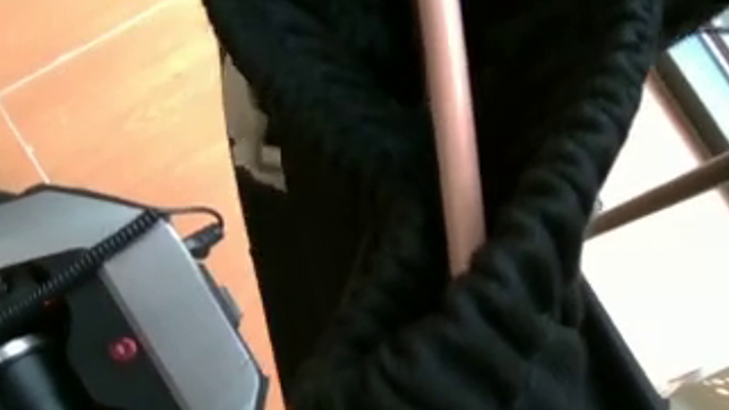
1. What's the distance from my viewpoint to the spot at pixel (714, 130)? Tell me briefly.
Around 1170 mm.
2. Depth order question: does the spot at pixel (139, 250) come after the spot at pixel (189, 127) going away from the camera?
No.
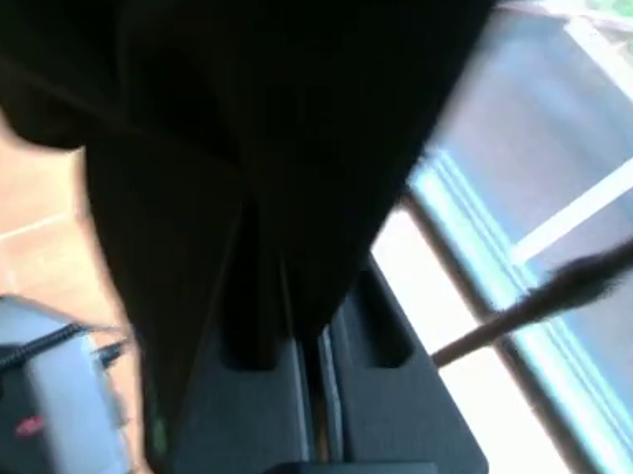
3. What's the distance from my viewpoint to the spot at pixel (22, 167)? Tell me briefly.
Around 1112 mm.
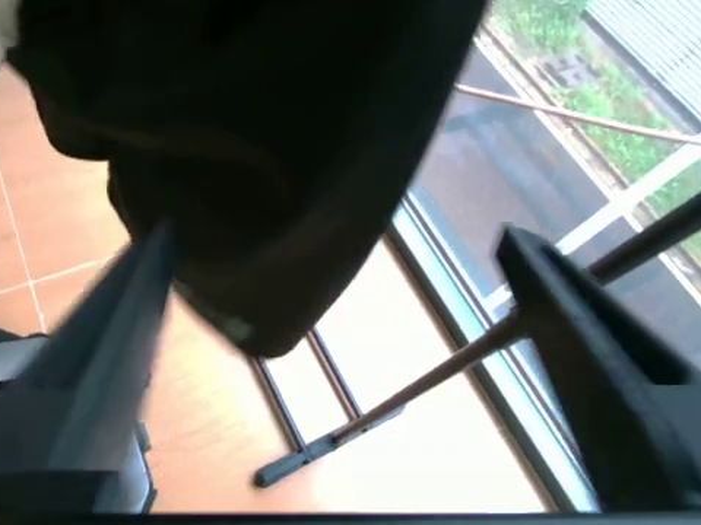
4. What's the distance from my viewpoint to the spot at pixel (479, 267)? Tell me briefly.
Around 1318 mm.
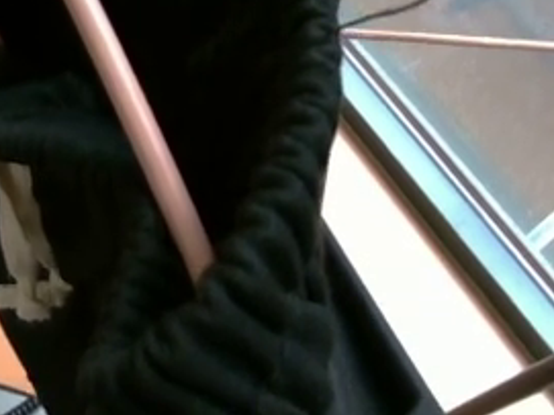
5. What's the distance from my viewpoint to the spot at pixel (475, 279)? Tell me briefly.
Around 1297 mm.
